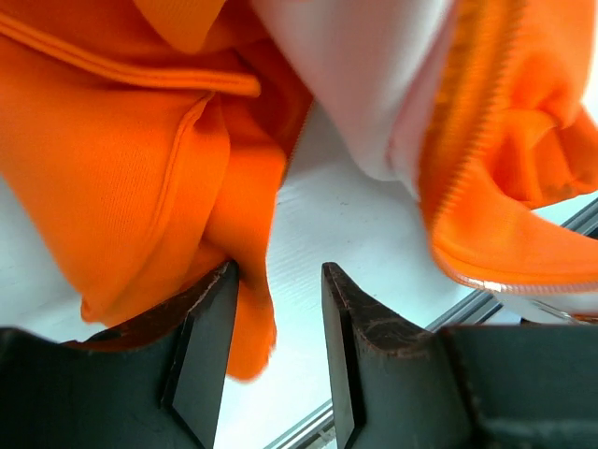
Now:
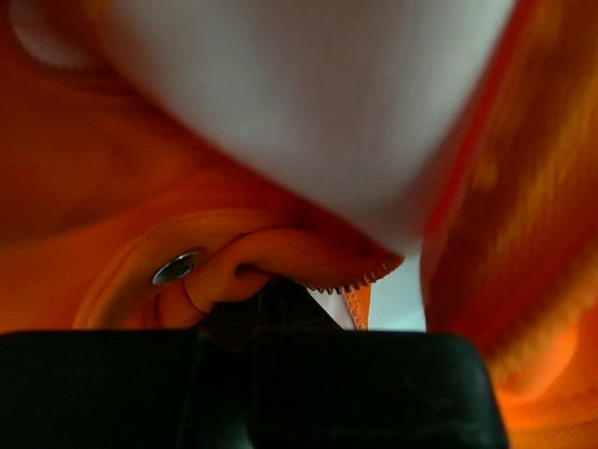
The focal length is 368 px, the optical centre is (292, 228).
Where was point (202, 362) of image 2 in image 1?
on the gripper
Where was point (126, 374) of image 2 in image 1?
on the gripper
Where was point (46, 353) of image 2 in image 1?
on the gripper
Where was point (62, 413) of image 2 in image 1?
on the gripper
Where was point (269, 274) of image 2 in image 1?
on the gripper
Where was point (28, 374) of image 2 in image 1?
on the gripper
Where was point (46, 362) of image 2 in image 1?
on the gripper
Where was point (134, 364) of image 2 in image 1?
on the gripper
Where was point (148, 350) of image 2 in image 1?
on the gripper
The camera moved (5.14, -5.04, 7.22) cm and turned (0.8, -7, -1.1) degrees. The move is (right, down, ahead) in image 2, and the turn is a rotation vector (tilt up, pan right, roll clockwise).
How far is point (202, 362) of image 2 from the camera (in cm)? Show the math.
Match in image 1: it moves with the camera, so can't triangulate
Depth by eye ≈ 4.1 cm
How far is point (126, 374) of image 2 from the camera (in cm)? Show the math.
Match in image 1: it moves with the camera, so can't triangulate
Depth by eye ≈ 3.2 cm
